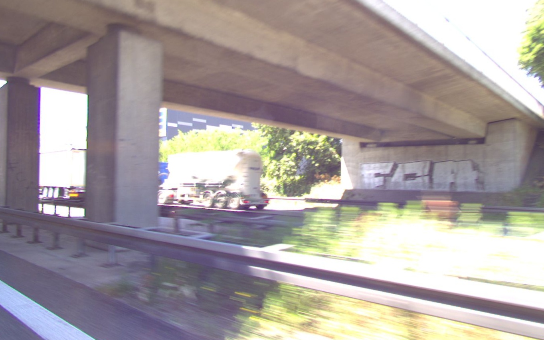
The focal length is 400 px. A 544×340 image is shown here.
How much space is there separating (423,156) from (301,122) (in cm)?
1050

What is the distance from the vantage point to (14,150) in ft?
45.3

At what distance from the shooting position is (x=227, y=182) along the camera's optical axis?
596 cm

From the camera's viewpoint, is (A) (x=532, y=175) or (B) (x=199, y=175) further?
(A) (x=532, y=175)

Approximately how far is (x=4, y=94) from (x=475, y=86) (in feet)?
61.5

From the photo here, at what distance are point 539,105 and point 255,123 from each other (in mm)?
20368

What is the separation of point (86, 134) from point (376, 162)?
84.8 feet

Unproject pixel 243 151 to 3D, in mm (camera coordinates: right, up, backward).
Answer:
(-1706, 1056, -24083)

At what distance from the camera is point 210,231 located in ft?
40.7

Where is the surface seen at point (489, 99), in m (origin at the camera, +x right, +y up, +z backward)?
(11.25, 3.57, -20.15)

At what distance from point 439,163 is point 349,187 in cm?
788

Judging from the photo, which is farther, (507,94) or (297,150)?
(297,150)

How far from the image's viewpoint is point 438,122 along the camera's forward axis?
20.9 metres

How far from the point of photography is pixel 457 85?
17.5m

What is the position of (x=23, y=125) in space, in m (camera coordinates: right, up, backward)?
(-8.46, 1.49, -14.04)

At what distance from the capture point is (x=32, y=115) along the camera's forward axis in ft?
46.5

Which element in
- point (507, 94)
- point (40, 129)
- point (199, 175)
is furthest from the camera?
point (507, 94)

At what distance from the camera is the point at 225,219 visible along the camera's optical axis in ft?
26.3

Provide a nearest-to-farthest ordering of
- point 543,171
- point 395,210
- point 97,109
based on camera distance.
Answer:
1. point 395,210
2. point 97,109
3. point 543,171

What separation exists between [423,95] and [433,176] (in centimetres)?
1151

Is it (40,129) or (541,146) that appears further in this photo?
(541,146)

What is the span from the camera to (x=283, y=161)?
78.7 ft

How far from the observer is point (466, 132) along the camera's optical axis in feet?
79.0
